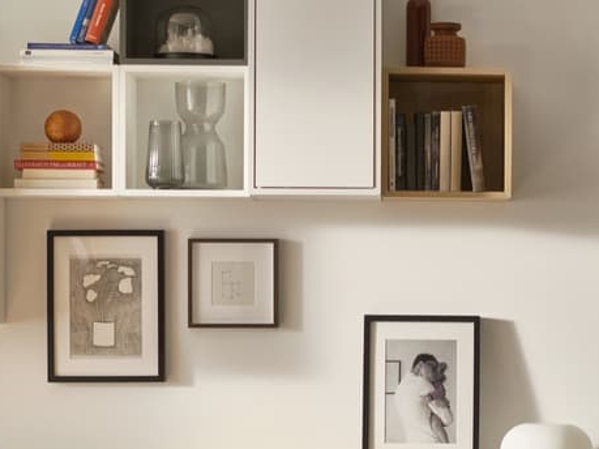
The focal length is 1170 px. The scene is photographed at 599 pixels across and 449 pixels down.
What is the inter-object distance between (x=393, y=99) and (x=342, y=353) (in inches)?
28.9

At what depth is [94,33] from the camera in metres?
3.20

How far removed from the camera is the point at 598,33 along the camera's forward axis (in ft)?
11.0

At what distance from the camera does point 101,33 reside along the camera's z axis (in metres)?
3.20

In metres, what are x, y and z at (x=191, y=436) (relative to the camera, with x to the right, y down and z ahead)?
(-0.31, 0.61, 3.36)

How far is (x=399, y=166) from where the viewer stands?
3.20m

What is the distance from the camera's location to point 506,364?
333 cm

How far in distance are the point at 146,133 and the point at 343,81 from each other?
2.10ft

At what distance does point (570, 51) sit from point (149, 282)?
1.38m

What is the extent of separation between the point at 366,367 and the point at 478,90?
853 mm

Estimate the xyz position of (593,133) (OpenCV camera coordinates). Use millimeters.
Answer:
(842, -260, 3350)

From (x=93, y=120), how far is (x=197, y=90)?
371 mm

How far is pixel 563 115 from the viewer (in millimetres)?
3352

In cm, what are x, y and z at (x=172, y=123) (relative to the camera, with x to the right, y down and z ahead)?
(-34, -28, 321)

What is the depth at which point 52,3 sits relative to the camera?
3.42 metres

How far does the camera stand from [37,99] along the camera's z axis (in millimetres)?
3400

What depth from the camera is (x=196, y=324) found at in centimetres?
334

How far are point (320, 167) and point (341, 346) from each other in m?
0.58
